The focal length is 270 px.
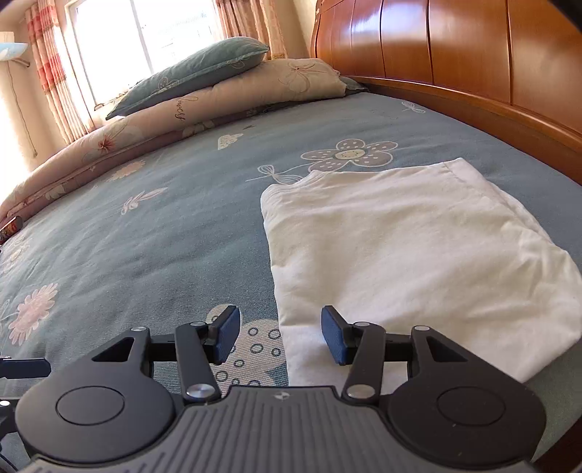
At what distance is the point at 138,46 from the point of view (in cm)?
176.8

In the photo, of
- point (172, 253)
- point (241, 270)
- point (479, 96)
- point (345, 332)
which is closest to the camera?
point (345, 332)

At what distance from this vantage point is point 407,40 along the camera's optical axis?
0.53m

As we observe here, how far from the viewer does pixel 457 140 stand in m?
0.37

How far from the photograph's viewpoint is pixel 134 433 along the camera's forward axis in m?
0.04

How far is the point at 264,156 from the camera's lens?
0.49 meters

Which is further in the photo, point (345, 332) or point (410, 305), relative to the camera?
point (410, 305)

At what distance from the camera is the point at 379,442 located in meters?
0.04

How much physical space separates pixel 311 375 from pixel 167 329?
0.14 metres

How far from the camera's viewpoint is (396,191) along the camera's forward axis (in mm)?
243

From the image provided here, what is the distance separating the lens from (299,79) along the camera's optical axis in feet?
2.67

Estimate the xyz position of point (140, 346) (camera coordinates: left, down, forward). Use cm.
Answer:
(4.4, 3.0, 7.2)

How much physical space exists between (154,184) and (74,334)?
0.39 m

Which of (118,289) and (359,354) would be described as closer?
(359,354)

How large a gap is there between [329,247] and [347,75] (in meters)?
1.13

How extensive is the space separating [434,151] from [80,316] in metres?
0.54

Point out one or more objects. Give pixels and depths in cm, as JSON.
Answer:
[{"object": "rolled quilt", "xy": [204, 91], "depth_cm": 82.8}, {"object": "blue flowered bedspread", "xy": [153, 233], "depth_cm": 35.5}, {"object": "folded white garment", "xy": [407, 247], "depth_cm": 18.4}]

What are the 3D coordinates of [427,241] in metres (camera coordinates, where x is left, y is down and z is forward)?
(-0.108, -0.006, 0.182)
